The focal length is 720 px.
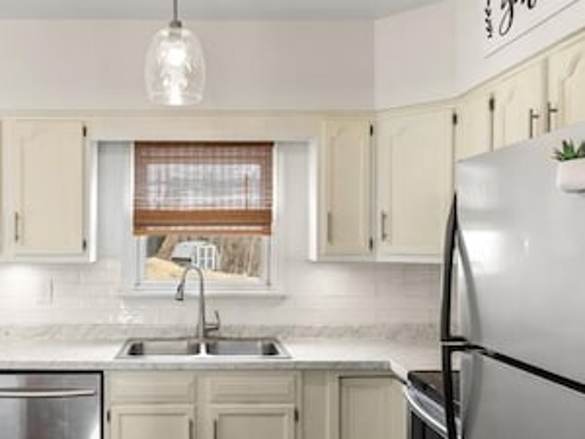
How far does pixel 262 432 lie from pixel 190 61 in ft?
5.38

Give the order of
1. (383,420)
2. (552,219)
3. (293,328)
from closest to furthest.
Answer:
(552,219)
(383,420)
(293,328)

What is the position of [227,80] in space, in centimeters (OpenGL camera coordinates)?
(-32, 66, -351)

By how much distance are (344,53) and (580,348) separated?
2.47m

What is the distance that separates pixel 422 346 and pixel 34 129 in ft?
7.09

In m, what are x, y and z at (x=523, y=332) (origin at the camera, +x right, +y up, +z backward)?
(0.47, -0.24, -1.59)

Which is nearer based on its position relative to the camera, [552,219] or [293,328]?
[552,219]

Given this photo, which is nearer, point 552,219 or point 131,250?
point 552,219

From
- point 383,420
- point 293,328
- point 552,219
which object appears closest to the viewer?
point 552,219

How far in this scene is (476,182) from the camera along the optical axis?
6.13 ft

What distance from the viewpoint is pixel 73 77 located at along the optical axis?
339cm

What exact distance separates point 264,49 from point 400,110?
27.8 inches

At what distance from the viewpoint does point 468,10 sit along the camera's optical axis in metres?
3.29

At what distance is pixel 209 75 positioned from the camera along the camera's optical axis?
138 inches

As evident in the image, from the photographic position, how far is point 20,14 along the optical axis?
3.29 metres

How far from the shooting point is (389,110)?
358cm

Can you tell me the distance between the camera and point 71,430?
291 centimetres

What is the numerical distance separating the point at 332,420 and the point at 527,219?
1.80 m

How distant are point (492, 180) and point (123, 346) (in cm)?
220

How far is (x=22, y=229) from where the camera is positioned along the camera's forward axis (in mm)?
3284

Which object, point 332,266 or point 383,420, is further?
point 332,266

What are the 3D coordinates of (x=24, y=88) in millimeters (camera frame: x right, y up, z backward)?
(-1279, 629, -3332)

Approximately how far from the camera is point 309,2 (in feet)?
11.0
